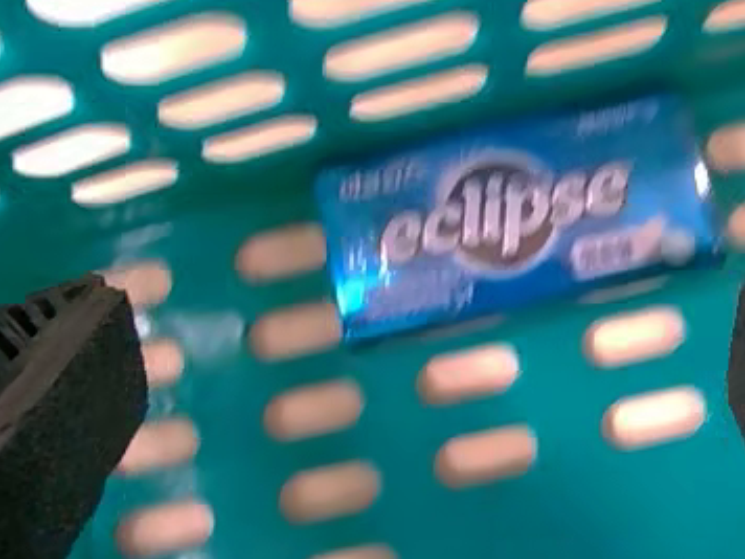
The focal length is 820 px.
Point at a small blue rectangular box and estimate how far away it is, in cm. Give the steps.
Pixel: (490, 220)
Edges: (329, 259), (703, 169)
Span in pixels = √((703 − 329)² + (259 − 169)²) = 385 px
Actual span ≈ 7.6 cm
Depth = focal length × actual span / span in pixels = 820 × 7.6 / 385 = 16.2 cm
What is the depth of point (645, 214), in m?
0.16
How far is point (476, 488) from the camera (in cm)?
17.6
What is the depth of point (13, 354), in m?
0.10
